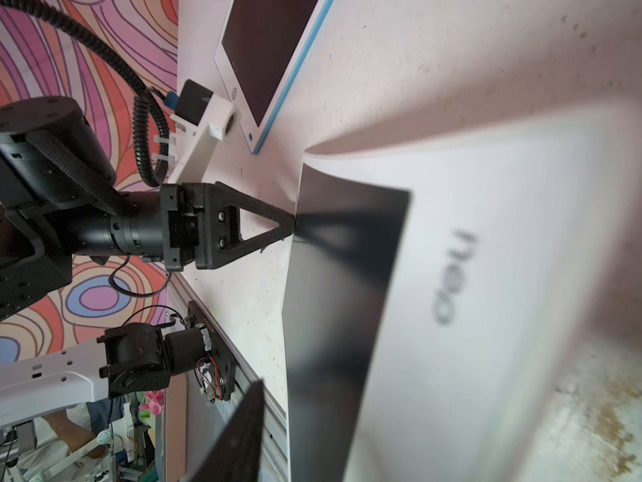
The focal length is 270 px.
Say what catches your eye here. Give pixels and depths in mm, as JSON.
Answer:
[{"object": "tablet", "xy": [267, 55], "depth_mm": 302}]

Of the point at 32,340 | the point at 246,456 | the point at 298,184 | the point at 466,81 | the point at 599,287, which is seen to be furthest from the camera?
the point at 32,340

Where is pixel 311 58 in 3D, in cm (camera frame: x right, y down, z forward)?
(-0.9, -15.8, 25.0)

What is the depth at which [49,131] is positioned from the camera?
0.172 m

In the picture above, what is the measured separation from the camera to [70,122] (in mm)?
183

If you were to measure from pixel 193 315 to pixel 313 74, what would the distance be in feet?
1.446

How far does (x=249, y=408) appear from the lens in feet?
0.255

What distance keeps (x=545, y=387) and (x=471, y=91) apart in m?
0.148

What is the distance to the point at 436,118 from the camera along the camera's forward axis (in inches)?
6.57

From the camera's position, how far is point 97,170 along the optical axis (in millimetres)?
209

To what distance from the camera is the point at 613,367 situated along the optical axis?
121 mm

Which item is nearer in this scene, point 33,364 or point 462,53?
point 462,53

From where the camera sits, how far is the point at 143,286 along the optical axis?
0.632 m

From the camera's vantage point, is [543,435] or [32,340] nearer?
[543,435]

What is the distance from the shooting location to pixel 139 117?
0.204 metres

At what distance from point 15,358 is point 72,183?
1.951ft

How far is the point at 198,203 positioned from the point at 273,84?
16.1 centimetres

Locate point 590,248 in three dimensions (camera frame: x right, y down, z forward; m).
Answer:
(0.118, 0.003, 0.124)
